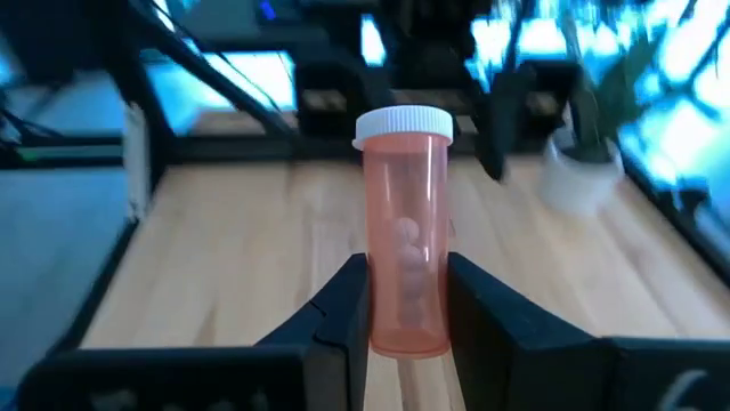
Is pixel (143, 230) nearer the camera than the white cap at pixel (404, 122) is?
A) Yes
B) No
B) No
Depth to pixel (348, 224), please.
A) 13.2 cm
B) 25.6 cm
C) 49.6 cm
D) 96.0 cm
C) 49.6 cm
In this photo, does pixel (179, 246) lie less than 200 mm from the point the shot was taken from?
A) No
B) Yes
A) No
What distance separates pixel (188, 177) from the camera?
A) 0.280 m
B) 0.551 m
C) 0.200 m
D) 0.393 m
B) 0.551 m
